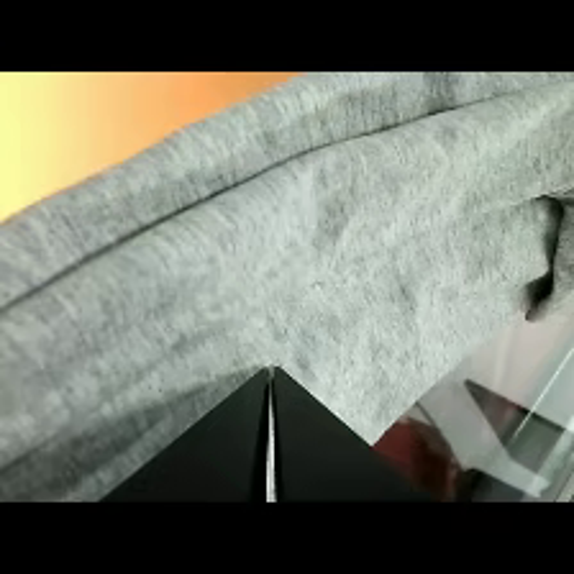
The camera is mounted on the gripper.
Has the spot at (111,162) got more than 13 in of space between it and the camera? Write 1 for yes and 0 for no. 0
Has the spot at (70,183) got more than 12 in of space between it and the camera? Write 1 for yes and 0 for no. 0
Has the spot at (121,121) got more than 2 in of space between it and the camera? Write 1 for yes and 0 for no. 1
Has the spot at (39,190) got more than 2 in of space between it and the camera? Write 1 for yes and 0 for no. 1
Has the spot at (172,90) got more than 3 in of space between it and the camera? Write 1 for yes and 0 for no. 1
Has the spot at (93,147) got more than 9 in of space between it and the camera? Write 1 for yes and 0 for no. 0
